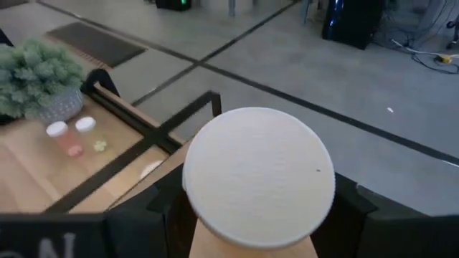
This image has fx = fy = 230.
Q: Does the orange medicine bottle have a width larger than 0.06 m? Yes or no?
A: No
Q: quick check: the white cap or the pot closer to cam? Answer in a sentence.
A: The white cap and the pot differ in depth, and the closer of them is the white cap.
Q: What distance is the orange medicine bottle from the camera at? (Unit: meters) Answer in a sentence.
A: As far as I can tell, the orange medicine bottle is 0.075 m from the camera.
